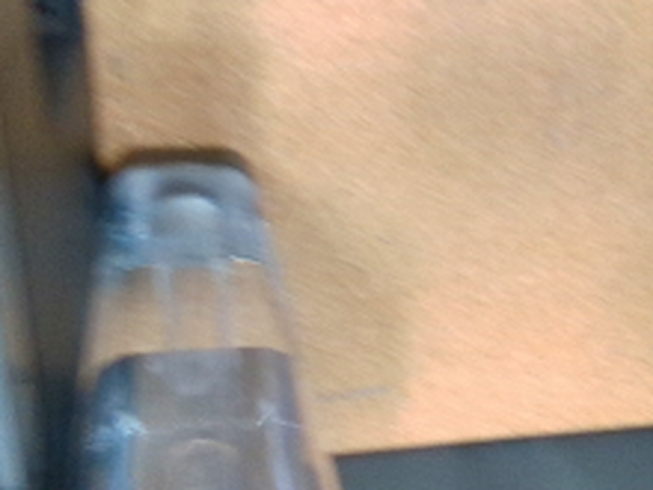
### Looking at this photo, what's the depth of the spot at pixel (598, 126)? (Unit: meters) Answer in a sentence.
The distance between the lens and the spot at pixel (598, 126) is 0.525 meters.

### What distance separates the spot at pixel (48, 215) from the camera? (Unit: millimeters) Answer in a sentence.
The camera sees the spot at pixel (48, 215) at a depth of 269 millimeters.

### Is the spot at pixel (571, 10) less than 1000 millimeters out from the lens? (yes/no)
Yes

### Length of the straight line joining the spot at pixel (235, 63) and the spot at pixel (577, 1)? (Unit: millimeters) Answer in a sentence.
Measured in 3D, the distance from the spot at pixel (235, 63) to the spot at pixel (577, 1) is 189 millimeters.

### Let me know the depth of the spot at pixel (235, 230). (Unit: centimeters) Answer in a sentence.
From the viewpoint of this photo, the spot at pixel (235, 230) is 44.0 centimeters away.

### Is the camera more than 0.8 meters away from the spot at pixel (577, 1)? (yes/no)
No

